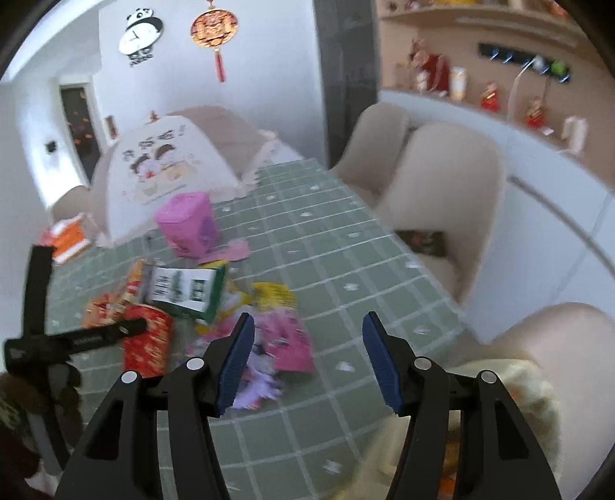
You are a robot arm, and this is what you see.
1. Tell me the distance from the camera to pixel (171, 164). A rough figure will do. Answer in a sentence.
That's 19 inches.
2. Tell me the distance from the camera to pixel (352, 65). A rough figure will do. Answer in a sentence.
That's 47 inches.
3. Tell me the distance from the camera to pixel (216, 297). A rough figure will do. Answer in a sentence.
That's 10 inches.
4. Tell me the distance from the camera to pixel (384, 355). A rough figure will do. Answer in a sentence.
That's 3 inches.
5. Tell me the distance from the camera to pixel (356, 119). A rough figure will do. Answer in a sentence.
That's 57 inches.
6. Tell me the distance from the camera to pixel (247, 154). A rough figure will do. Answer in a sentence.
That's 27 inches.
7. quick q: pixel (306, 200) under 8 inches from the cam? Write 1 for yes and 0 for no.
0
